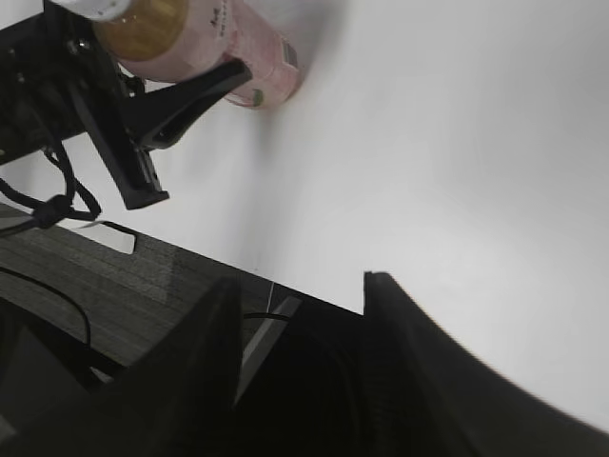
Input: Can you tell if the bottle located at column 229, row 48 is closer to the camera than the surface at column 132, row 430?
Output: No
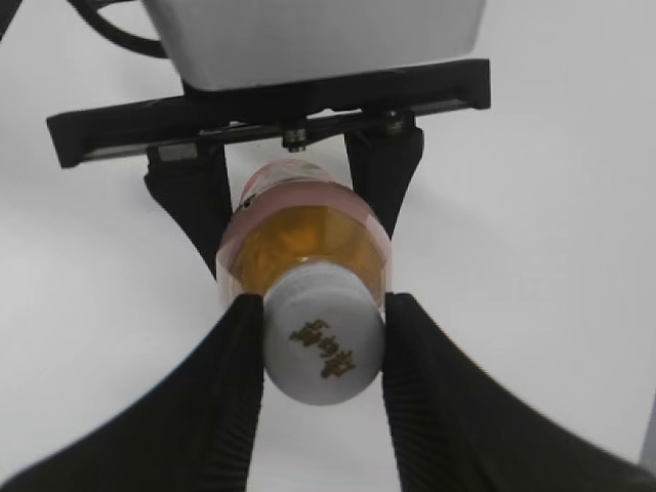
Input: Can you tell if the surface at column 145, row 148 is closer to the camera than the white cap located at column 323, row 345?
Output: No
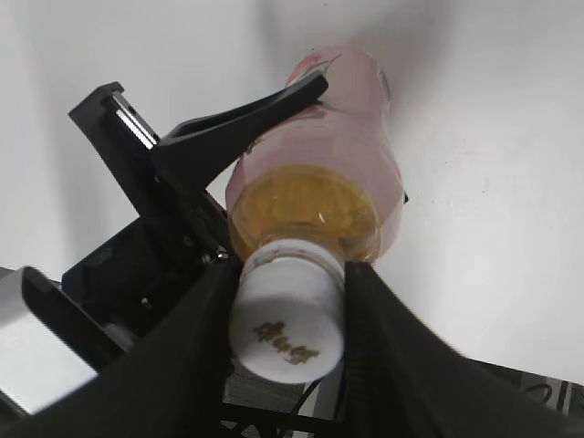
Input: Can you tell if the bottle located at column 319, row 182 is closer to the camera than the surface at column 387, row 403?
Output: No
